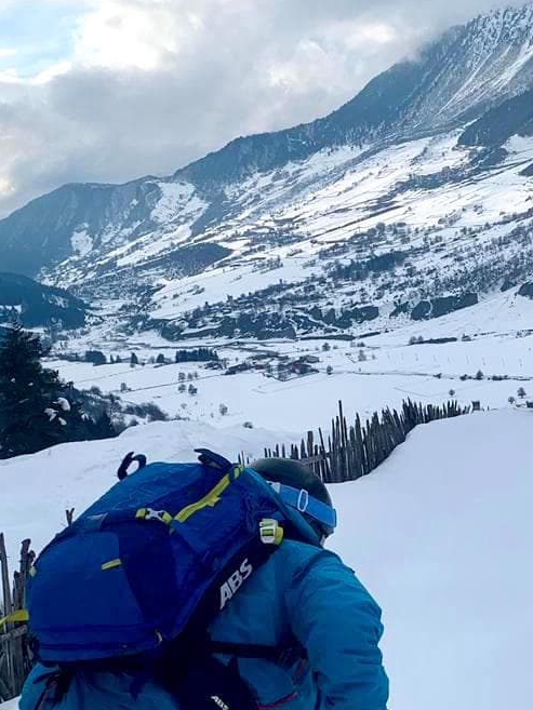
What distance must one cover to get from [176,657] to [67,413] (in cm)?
3199

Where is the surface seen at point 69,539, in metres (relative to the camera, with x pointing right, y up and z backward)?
(-0.49, -0.47, -2.46)

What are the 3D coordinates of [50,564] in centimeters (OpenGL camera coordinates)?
(-53, -52, -240)

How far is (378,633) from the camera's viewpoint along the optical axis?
2466 mm

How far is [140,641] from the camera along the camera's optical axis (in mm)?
2272

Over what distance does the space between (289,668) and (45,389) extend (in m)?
30.5

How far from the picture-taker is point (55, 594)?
2361 millimetres

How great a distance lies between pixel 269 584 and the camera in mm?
2467

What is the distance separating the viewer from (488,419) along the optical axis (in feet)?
61.4

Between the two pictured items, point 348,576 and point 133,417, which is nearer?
point 348,576

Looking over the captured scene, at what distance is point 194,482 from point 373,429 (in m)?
16.4

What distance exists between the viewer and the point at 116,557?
2331 millimetres

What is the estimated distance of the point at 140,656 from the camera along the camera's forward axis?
2.31 meters

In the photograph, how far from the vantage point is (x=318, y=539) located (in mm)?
2641

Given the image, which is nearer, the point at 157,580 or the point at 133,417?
the point at 157,580

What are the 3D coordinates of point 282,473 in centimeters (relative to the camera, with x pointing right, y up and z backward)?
(5, -35, -287)

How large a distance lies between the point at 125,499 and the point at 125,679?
45 cm

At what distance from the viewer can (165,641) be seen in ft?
7.46

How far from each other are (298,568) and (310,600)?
9 cm

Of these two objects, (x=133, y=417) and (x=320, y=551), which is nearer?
(x=320, y=551)

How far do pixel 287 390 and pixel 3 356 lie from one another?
35.0 m
